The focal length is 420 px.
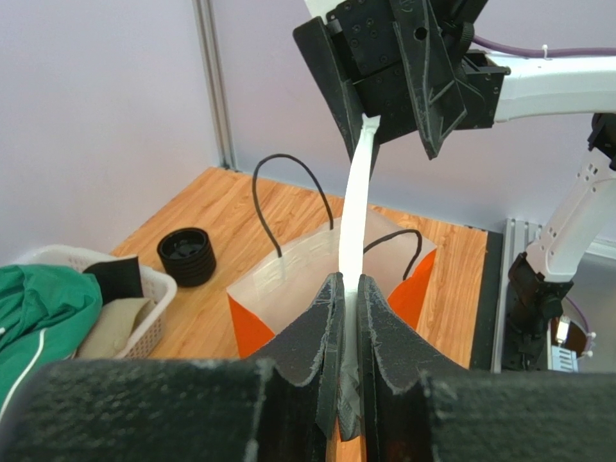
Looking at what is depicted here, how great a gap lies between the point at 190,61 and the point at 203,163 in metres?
0.24

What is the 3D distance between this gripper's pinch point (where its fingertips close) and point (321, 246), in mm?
364

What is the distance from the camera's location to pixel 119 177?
836 mm

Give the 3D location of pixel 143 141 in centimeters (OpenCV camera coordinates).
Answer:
(-32.6, -17.9, 87.3)

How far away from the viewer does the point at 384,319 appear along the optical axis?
9.9 cm

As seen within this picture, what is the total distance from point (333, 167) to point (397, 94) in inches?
29.53

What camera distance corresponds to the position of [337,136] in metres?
0.98

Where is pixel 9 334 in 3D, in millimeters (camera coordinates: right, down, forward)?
(-336, 118, 505)

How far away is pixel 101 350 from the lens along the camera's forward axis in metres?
0.54

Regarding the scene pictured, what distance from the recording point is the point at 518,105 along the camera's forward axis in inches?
15.25

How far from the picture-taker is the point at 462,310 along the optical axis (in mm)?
724

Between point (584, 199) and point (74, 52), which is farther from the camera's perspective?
point (74, 52)

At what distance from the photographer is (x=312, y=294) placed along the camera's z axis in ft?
1.81

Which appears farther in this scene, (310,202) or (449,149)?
(310,202)

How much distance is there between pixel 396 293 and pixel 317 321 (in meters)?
0.33

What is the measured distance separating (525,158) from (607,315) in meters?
0.34

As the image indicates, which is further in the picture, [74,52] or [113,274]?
[74,52]

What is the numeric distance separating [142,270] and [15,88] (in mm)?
306

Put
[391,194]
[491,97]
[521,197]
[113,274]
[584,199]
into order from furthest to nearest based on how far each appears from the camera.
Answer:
1. [391,194]
2. [521,197]
3. [113,274]
4. [584,199]
5. [491,97]

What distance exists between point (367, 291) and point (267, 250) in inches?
29.27

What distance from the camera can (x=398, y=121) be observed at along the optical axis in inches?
11.93

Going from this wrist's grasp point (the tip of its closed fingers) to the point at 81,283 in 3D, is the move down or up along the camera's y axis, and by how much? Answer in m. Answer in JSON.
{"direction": "down", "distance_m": 0.045}

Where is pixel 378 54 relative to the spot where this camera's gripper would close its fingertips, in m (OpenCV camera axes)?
(0.034, -0.143, 0.138)

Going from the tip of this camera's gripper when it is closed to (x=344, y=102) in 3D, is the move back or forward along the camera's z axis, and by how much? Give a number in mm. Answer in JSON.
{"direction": "forward", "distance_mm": 120}

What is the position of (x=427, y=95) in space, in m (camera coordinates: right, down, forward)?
(0.073, -0.083, 0.247)

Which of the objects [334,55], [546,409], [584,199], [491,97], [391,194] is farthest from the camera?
[391,194]

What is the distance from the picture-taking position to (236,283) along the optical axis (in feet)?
1.40
